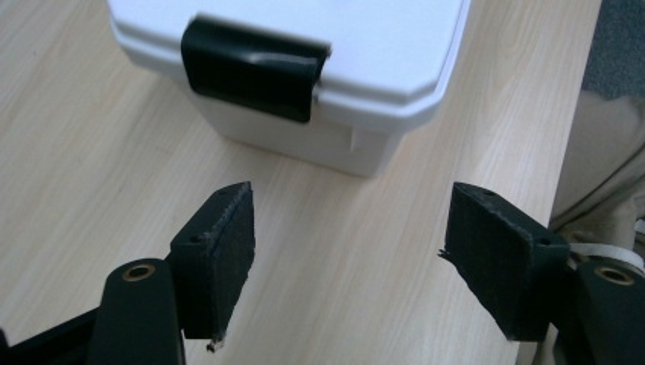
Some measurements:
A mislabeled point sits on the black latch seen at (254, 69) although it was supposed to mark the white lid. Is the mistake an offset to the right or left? left
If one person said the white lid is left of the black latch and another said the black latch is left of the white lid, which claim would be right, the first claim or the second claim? the second claim
